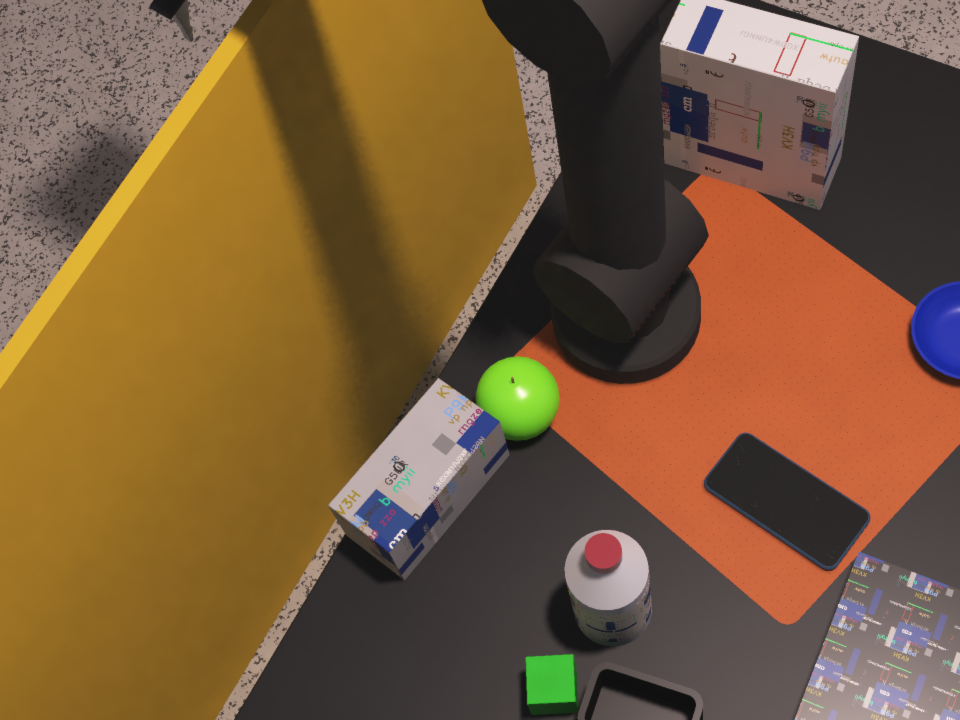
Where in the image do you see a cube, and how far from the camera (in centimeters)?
(552, 684), 133.5 centimeters

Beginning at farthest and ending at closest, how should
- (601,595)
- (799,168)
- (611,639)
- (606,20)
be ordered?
(799,168) → (611,639) → (601,595) → (606,20)

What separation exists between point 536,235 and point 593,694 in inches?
18.84

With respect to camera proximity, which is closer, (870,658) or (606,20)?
(606,20)

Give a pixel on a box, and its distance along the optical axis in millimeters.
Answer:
[755,98], 1426 millimeters

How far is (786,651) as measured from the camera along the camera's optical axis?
136.3 cm

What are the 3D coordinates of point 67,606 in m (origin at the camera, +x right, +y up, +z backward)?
(-0.411, -0.246, -1.564)

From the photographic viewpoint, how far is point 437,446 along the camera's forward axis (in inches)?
55.11

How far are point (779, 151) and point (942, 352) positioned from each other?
242 mm

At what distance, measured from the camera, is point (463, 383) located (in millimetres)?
1514

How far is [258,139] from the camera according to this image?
1.531 m

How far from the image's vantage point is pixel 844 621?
1.342m

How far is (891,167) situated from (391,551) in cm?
63.3

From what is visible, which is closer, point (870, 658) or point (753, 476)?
point (870, 658)

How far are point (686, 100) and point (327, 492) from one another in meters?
0.826

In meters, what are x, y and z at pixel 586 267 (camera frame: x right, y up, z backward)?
(0.091, 0.079, -1.345)

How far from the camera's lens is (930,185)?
5.062 ft

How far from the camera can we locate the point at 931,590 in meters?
1.344

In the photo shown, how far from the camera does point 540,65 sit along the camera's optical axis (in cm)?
108.3
